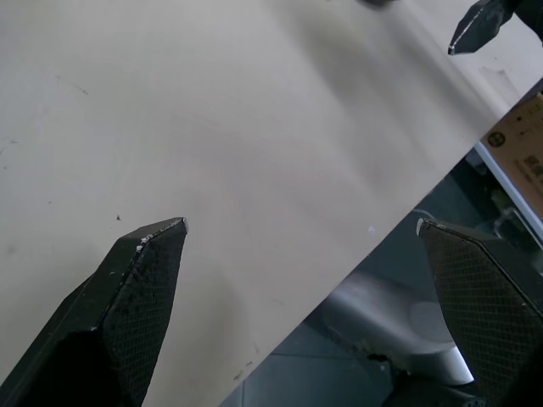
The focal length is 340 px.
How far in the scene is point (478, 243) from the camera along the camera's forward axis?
73 millimetres

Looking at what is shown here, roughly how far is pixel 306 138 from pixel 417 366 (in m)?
0.282

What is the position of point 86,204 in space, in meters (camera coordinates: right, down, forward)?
(-0.068, 0.002, 0.123)

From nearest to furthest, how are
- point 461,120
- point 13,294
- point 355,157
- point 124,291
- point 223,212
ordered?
point 124,291
point 13,294
point 223,212
point 355,157
point 461,120

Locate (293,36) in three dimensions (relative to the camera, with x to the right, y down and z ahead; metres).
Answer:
(0.015, -0.116, 0.239)

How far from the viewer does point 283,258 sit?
155 mm

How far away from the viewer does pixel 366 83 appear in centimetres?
25.8

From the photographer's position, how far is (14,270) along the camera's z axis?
0.344ft

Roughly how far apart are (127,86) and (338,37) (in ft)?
0.600

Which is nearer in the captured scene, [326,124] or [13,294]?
[13,294]

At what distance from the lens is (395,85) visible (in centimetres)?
28.0

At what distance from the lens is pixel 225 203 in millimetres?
151

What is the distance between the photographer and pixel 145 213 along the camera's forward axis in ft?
0.430

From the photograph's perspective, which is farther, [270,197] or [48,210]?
[270,197]

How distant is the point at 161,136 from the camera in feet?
0.492

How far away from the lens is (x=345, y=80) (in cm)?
24.6

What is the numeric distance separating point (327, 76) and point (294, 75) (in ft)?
0.099

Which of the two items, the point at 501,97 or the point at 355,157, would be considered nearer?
the point at 355,157

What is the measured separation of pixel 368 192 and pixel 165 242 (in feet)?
0.494

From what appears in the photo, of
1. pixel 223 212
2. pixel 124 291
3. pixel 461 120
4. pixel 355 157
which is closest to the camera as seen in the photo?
pixel 124 291

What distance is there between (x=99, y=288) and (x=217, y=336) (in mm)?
72

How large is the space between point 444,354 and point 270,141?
0.283m

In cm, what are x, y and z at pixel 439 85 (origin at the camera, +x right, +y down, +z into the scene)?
(16.1, -11.1, 32.2)
